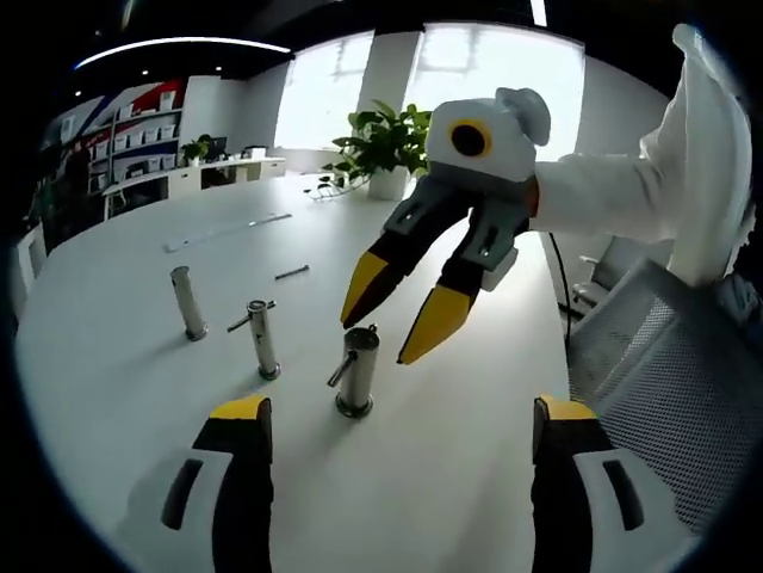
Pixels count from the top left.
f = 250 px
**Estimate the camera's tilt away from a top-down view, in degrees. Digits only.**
60

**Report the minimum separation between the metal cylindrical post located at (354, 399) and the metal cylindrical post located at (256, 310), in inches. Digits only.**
2.1

